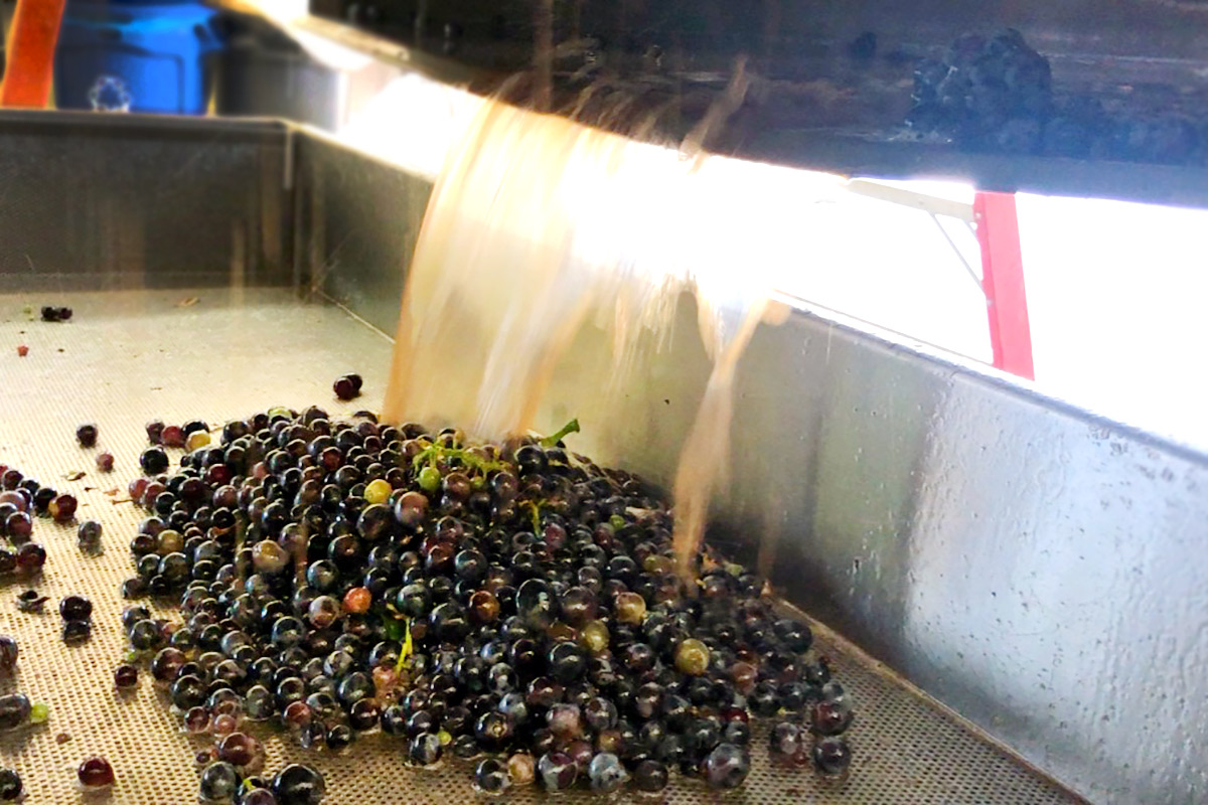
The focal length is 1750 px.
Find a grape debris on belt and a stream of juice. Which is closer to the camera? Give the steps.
Grape debris on belt: pixel (454, 613), depth ≈ 80.9 cm
Stream of juice: pixel (568, 272), depth ≈ 97.0 cm
Comparison: 80.9 < 97.0
Closer to the camera: grape debris on belt
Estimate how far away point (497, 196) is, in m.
1.004
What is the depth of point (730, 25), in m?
0.779
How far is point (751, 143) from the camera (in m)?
0.803
